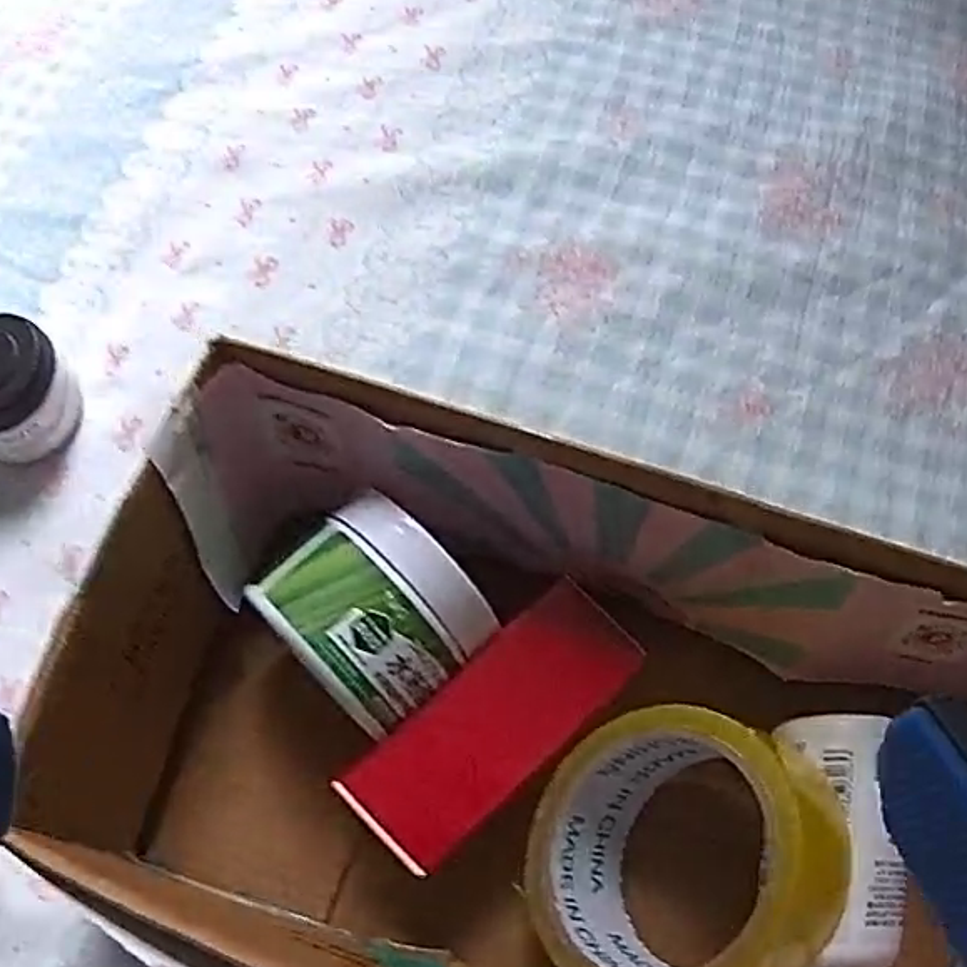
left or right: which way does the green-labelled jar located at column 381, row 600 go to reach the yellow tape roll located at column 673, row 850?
right
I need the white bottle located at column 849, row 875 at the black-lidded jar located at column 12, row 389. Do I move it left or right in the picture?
left
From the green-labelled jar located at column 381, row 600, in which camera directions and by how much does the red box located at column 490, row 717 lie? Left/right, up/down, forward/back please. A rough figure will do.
34 millimetres right, then 40 millimetres down, then 7 millimetres forward
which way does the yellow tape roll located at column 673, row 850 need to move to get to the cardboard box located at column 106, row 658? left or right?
left
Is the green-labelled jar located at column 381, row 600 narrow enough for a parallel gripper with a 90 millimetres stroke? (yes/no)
yes
